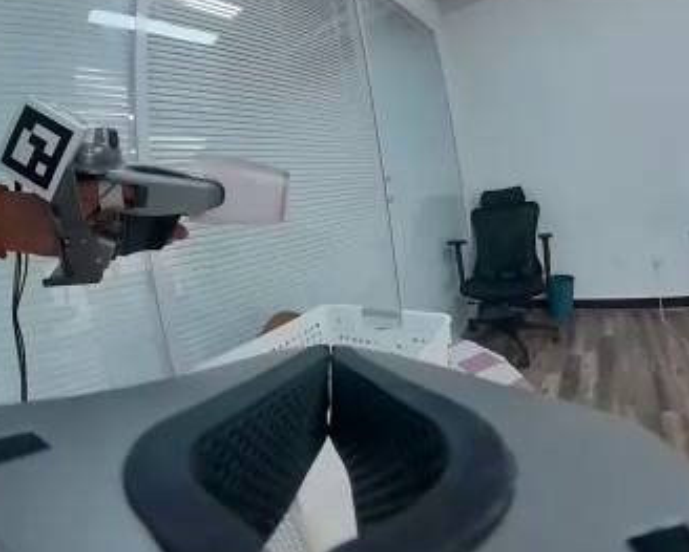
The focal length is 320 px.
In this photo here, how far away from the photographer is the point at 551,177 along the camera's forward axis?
2.062m

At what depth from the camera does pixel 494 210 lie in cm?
224.1

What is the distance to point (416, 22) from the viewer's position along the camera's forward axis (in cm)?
177.6

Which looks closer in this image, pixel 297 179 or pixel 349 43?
pixel 297 179

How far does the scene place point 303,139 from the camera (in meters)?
1.085

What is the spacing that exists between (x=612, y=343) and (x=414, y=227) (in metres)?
1.479

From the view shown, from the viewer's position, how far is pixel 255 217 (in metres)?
0.313

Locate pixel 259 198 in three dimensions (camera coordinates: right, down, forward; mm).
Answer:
(-87, -77, 306)

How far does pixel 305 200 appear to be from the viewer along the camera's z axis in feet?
3.679

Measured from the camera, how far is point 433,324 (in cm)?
48.6

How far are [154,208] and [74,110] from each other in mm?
640

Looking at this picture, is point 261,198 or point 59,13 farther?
point 59,13

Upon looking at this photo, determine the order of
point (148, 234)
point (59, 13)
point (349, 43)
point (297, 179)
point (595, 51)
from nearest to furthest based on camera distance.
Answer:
point (148, 234)
point (59, 13)
point (297, 179)
point (349, 43)
point (595, 51)

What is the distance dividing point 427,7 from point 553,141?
4.840ft

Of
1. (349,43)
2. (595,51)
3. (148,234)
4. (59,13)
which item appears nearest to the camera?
(148,234)

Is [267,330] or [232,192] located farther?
[267,330]

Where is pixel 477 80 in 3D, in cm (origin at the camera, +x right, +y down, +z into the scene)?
(111.9, -153.0, 212.6)

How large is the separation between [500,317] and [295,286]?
178.3cm

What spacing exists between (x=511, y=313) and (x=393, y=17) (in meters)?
2.268

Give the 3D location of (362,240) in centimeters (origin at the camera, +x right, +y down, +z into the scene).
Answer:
(7.9, -15.4, 138.9)

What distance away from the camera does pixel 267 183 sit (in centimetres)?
30.4

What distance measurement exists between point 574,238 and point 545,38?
5.063ft

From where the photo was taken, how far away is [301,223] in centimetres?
111.6
